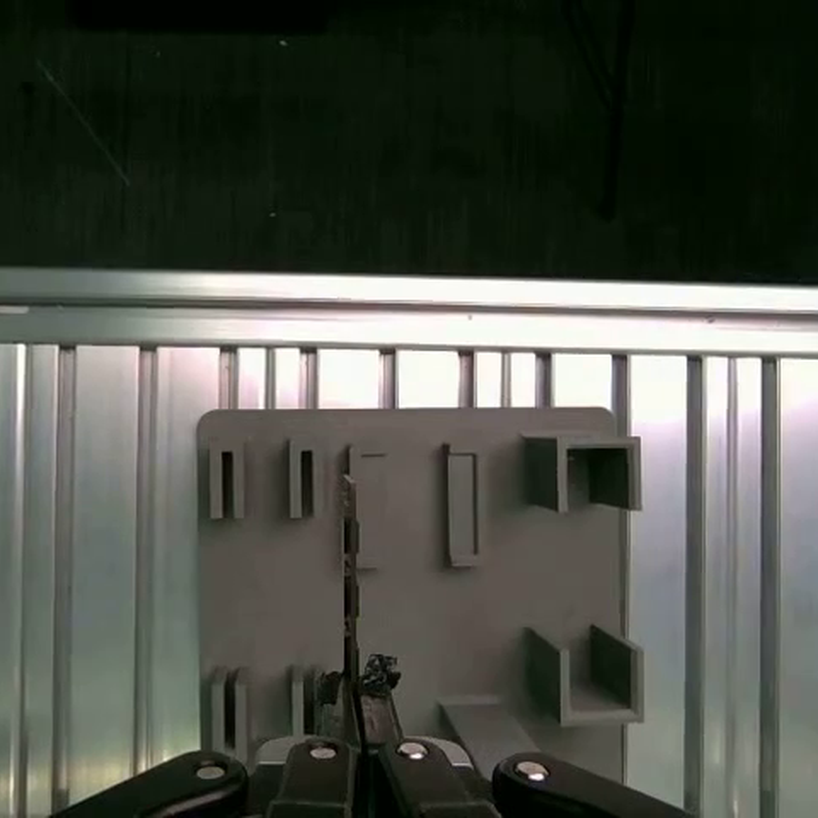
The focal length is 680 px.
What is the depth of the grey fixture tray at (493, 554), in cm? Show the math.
True size ≈ 20.9 cm
Edges: (201, 593), (624, 593)
Size in pixels = 624 − 201 = 423 px
Distance = focal length × true size ÷ size in pixels = 680 × 20.9 ÷ 423 = 33.6 cm
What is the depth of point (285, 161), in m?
1.145
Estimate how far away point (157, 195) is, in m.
1.136
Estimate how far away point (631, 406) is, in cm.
34.1
